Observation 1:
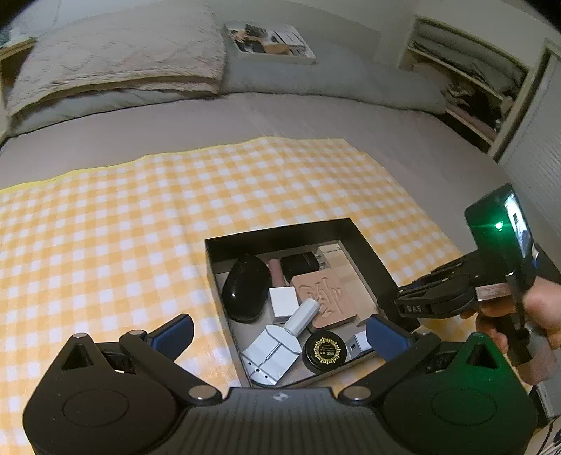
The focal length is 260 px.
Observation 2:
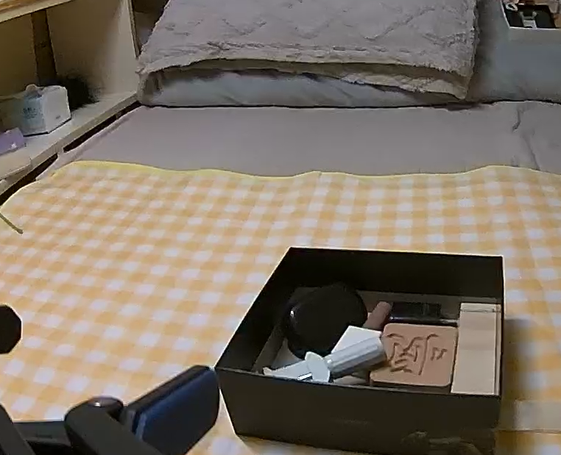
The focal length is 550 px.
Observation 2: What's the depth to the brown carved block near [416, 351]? Approximately 43.0 cm
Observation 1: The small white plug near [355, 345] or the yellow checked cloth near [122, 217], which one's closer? The small white plug
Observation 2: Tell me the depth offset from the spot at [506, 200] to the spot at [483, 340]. Approximately -23.2 cm
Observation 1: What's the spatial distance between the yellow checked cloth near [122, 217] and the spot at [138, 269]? Approximately 11.1 cm
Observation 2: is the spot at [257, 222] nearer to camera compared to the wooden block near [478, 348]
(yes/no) No
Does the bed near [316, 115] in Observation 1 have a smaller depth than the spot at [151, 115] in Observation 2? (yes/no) Yes
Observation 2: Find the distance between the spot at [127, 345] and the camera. Approximately 52.0 cm
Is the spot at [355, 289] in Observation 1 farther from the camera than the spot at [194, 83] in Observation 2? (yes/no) No
